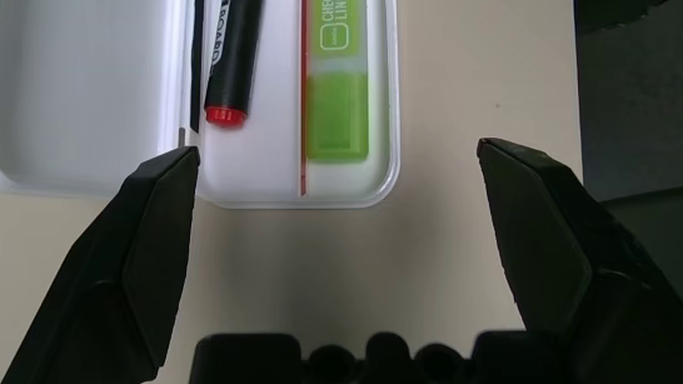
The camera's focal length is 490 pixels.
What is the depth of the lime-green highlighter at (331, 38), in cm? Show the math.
Actual size ≈ 2.3 cm
Edge pixels: (308, 38), (365, 38)
Apparent size = 365 - 308 = 57 px
Depth = focal length · actual size / apparent size = 490 · 2.3 / 57 = 19.8 cm
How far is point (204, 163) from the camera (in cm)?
20.6
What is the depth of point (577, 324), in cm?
7.7
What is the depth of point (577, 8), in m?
0.40
